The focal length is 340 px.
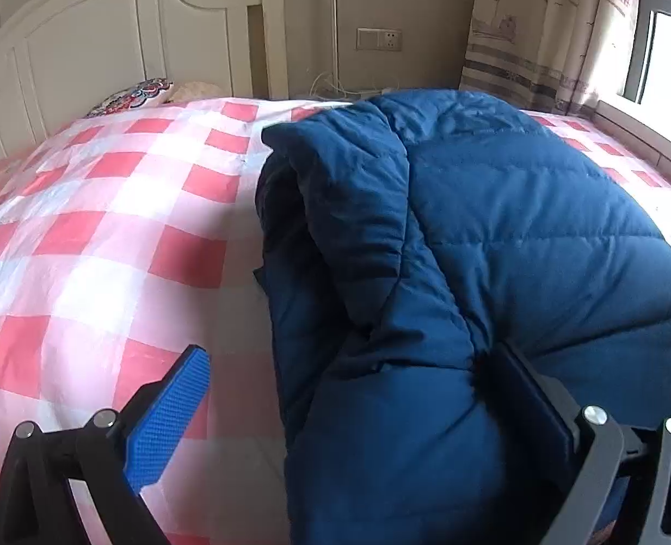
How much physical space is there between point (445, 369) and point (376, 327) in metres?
0.028

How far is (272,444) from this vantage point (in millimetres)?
154

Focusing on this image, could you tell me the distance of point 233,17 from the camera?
0.823 metres

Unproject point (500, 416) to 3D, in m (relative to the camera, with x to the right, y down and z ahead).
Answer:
(0.052, 0.047, 0.091)

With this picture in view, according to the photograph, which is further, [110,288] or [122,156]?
[122,156]

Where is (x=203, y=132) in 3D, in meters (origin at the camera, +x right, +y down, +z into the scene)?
(-0.171, -0.175, 0.377)

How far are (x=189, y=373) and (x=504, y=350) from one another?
102 mm

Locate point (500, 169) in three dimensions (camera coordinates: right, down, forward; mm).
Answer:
(84, -51, 150)

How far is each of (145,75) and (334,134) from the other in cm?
116.4

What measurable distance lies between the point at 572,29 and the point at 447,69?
66.4 cm

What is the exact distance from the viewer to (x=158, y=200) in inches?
10.30

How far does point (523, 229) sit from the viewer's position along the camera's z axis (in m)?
0.129

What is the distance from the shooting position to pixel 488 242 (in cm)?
12.6

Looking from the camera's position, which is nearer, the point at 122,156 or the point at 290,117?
the point at 122,156

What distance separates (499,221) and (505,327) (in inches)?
1.86

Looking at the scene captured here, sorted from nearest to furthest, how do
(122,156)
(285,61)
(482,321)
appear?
(482,321) → (122,156) → (285,61)

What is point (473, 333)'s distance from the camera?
0.110 meters

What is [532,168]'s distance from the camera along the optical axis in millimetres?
152

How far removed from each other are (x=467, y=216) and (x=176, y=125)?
1.269ft

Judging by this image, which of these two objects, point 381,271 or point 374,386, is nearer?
point 374,386

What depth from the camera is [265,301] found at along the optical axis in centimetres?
22.2

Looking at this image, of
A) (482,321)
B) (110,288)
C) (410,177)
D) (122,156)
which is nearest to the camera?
(482,321)

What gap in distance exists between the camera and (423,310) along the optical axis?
11.1 centimetres
